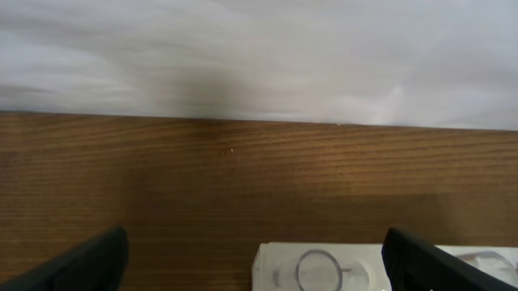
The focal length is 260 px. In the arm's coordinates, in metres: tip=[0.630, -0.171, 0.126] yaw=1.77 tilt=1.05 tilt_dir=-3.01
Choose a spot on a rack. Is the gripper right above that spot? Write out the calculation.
Rack: at (324, 271)
Going straight down, the gripper lands at: (244, 280)
Offset right in the picture ~ 0.037 m
Offset up in the picture ~ -0.002 m
Picture right, in the arm's axes = (cos(yaw), sin(yaw)) = (cos(1.77), sin(1.77)) = (-0.198, 0.980)
Picture up, in the arm's axes = (-sin(yaw), cos(yaw)) = (-0.980, -0.198)
Move = offset right * picture right + offset up * picture up = 0.037 * (-0.198, 0.980) + (-0.002) * (-0.980, -0.198) = (-0.005, 0.037) m
New position = tip + move = (0.630, -0.171) + (-0.005, 0.037) = (0.625, -0.134) m
Distance to move = sqrt((-0.005)**2 + 0.037**2) = 0.037 m
Lined up (within 0.02 m)? 0.037 >= 0.02, so no
